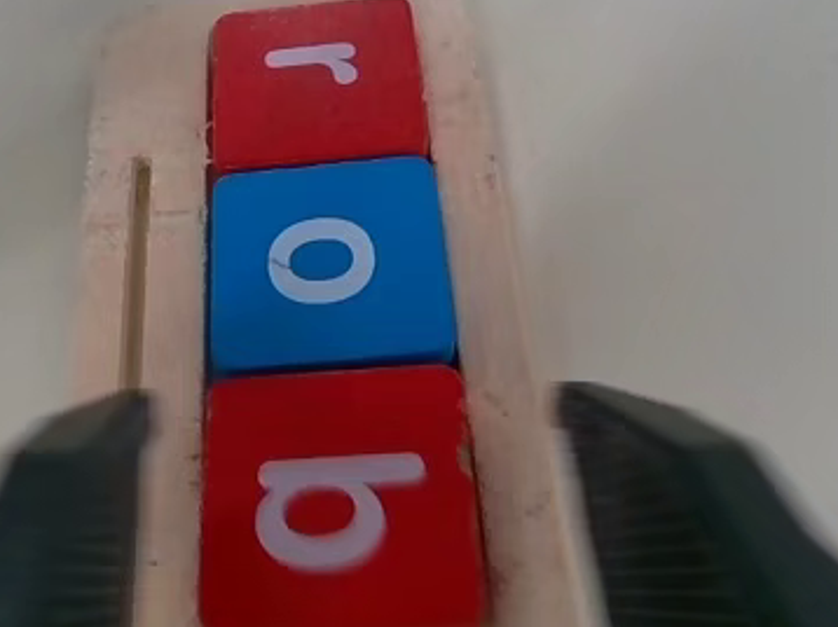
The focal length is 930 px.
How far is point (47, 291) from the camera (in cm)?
13.5
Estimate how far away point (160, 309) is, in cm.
12.7
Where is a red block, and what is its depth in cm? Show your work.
Pixel: (338, 504)
Edge pixels: (203, 512), (476, 501)
Size in pixels = √((476 - 203)² + (512 - 501)²) = 273 px
True size ≈ 3.0 cm
Distance from the camera = focal length · true size / size in pixels = 930 · 3.0 / 273 = 10.2 cm
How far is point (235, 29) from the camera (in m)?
0.14
